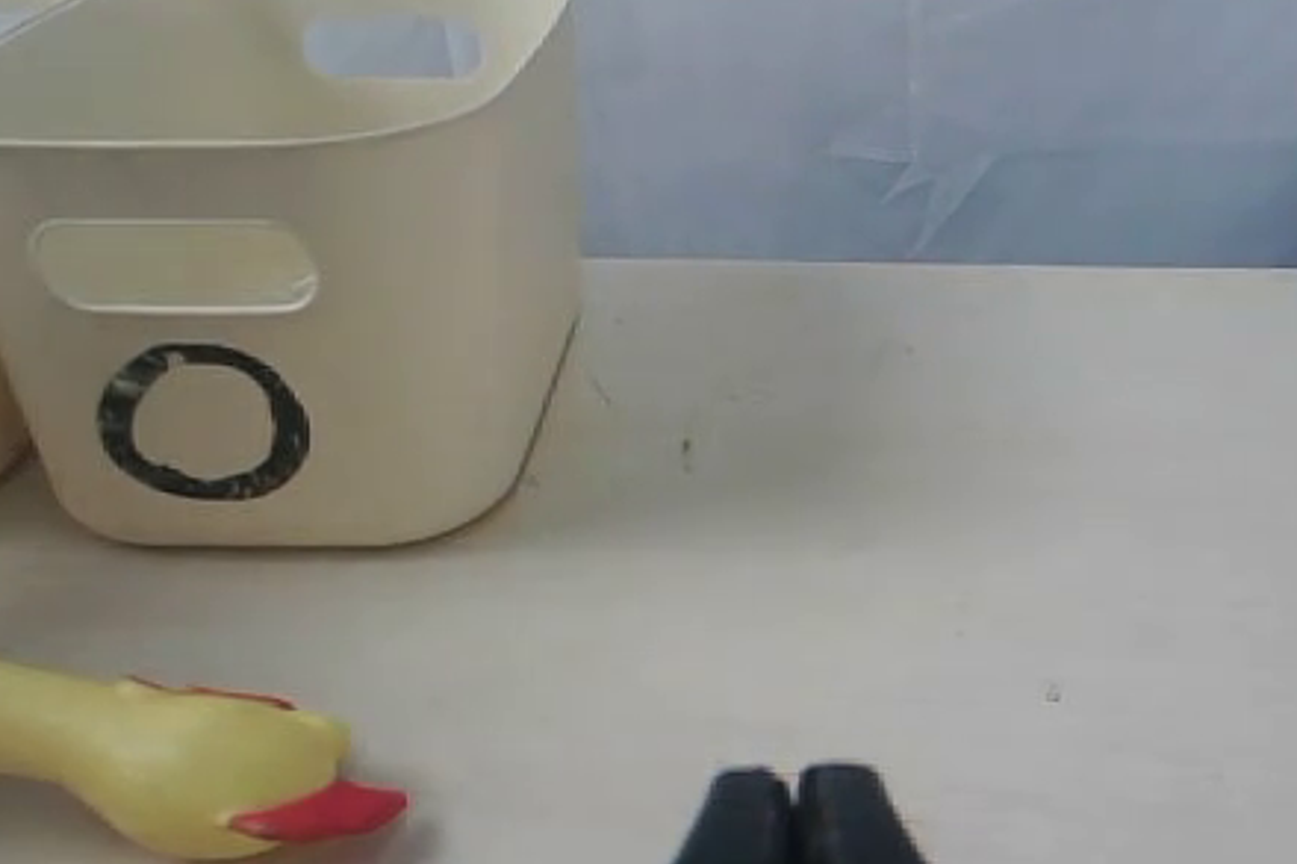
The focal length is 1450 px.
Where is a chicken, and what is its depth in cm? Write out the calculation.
Position in the image: (204, 774)
Edges: (111, 825), (137, 680)
Span in the image = sqrt((137 - 111)**2 + (825 - 680)**2) = 147 px
True span ~ 3.8 cm
Distance from the camera = focal length * true span / span in the image = 1450 * 3.8 / 147 = 37.5 cm
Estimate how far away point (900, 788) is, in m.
0.391
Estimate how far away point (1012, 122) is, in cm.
77.3
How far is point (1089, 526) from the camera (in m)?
0.497
